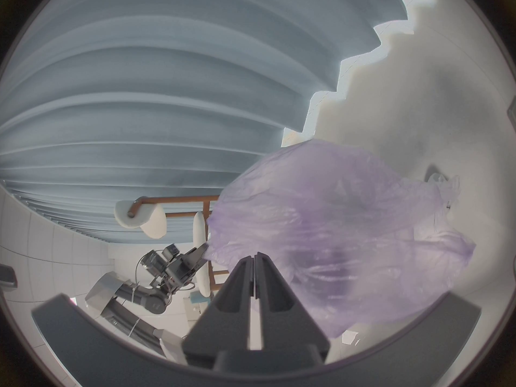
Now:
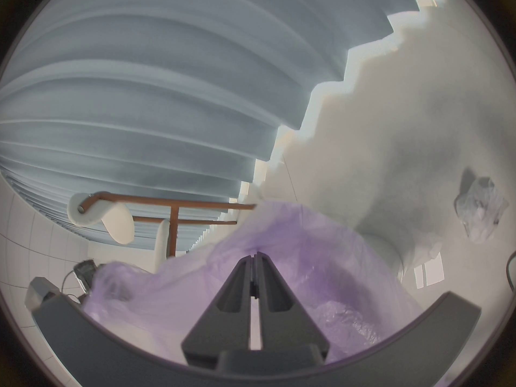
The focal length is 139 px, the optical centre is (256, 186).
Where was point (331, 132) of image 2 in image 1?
[326, 133]
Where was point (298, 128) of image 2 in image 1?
[300, 130]
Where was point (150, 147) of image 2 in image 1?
[178, 154]
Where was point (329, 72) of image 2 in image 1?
[324, 85]
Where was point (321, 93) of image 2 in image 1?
[318, 100]
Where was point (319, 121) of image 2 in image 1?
[317, 123]
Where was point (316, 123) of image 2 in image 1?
[314, 125]
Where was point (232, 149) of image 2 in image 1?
[248, 151]
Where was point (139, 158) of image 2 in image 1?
[169, 164]
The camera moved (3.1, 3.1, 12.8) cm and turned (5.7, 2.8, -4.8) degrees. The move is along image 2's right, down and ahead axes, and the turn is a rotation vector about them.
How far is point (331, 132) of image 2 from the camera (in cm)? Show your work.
In image 1: (326, 133)
Lens distortion: too large to triangulate
Depth by eye ≈ 35.9 cm
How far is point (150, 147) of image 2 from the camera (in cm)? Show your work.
In image 1: (178, 154)
Lens distortion: too large to triangulate
Depth by eye ≈ 43.4 cm
